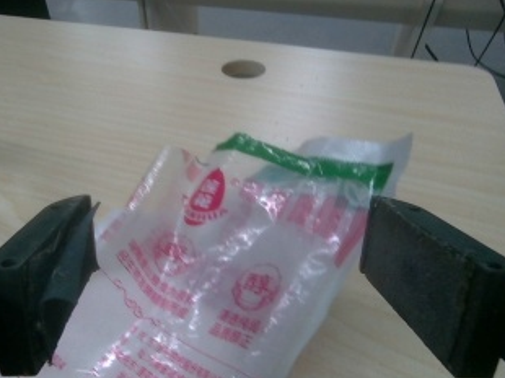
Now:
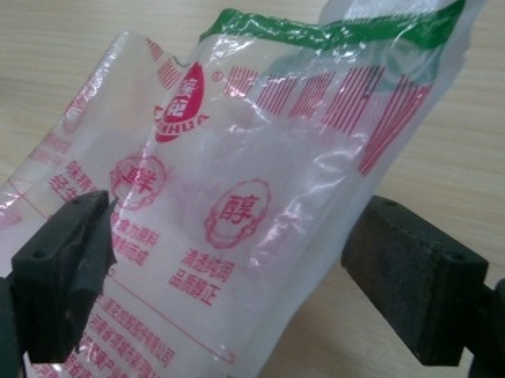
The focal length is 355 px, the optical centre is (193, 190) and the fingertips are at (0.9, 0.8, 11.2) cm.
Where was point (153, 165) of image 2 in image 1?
[185, 242]
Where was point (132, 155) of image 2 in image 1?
[167, 233]
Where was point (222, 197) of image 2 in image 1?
[243, 274]
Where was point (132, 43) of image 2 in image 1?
[172, 153]
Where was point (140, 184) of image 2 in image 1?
[174, 256]
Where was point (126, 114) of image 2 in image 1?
[163, 202]
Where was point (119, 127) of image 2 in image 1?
[160, 214]
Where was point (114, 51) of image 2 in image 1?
[161, 160]
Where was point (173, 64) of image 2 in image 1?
[195, 163]
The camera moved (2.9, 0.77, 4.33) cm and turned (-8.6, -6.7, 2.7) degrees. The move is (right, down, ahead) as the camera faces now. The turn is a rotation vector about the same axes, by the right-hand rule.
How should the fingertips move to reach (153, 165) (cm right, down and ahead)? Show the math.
Same point in image 1: (185, 242)
Lens distortion: small
Corrected for the turn = (185, 242) rotated by (8.6, 6.7, -2.7) degrees = (228, 188)
Disparity in x = 228 - 153 = 75 px
Pixels from centre = 228 - 193 = 35 px
Depth = (focal length × move right - pixels from centre × move ahead) / disparity = (355 × 2.9 - 35 × 4.33) / 75 = (1029.5 - 151.55) / 75 = 877.95 / 75 = 11.7 cm
Right of the camera = (x - centre x) × depth / focal length = (153 - 193) × 11.7 / 355 = -1.3 cm
Down from the camera = (y - centre y) × depth / focal length = (165 - 190) × 11.7 / 355 = -0.8 cm
Offset = (right, down, depth) - fingertips = (-1.3, -0.8, 11.7) - (0.9, 0.8, 11.2) = (-2.2, -1.6, 0.5) cm
Between the fingers? maybe
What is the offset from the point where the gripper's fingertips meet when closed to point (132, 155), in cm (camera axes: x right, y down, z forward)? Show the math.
Same point in image 1: (167, 233)
Lens distortion: small
Corrected for the turn = (167, 233) rotated by (8.6, 6.7, -2.7) degrees = (209, 180)
Disparity in x = 209 - 132 = 77 px
Pixels from centre = 209 - 193 = 16 px
Depth = (focal length × move right - pixels from centre × move ahead) / disparity = (355 × 2.9 - 16 × 4.33) / 77 = (1029.5 - 69.28) / 77 = 960.22 / 77 = 12.5 cm
Right of the camera = (x - centre x) × depth / focal length = (132 - 193) × 12.5 / 355 = -2.1 cm
Down from the camera = (y - centre y) × depth / focal length = (155 - 190) × 12.5 / 355 = -1.2 cm
Offset = (right, down, depth) - fingertips = (-2.1, -1.2, 12.5) - (0.9, 0.8, 11.2) = (-3.0, -2.0, 1.3) cm
Between the fingers? no
